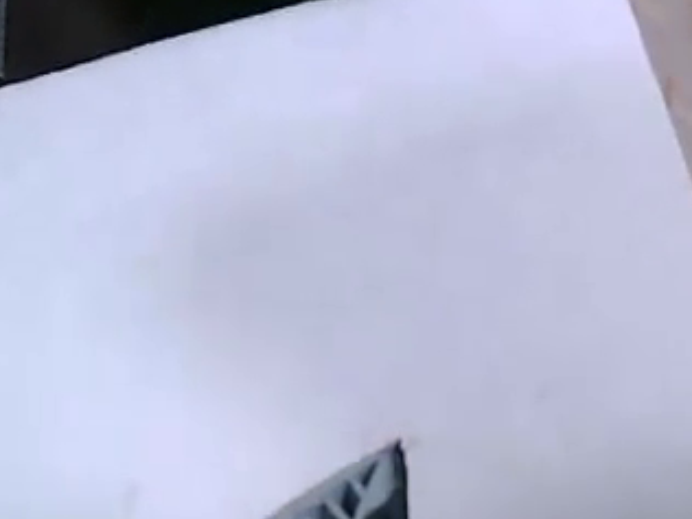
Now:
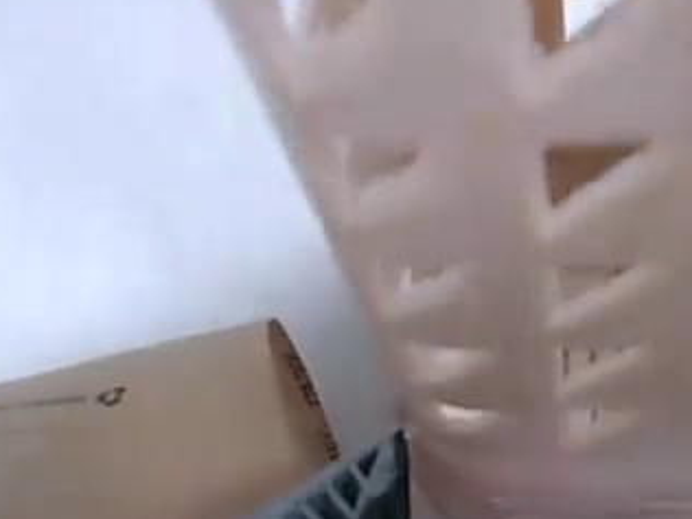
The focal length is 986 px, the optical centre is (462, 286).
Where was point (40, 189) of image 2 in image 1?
[290, 446]
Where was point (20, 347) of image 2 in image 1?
out of view
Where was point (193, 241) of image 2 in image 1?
hidden
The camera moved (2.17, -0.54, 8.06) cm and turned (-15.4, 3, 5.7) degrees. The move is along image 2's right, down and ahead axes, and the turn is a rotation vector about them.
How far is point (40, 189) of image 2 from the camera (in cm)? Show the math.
In image 1: (290, 446)
Lens distortion: small
Corrected for the turn = (290, 446) rotated by (15.4, -3, -5.7) degrees = (242, 199)
Disparity in x = 242 - 40 = 202 px
Pixels from centre = 242 - 462 = -220 px
Depth = (focal length * move right - pixels from centre * move ahead) / disparity = (986 * 2.17 - (-220) * 8.06) / 202 = (2139.62 - (-1773.2)) / 202 = 3912.82 / 202 = 19.4 cm
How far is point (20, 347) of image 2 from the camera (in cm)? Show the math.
In image 1: out of view, so can't triangulate
Depth by eye ≈ 18.9 cm
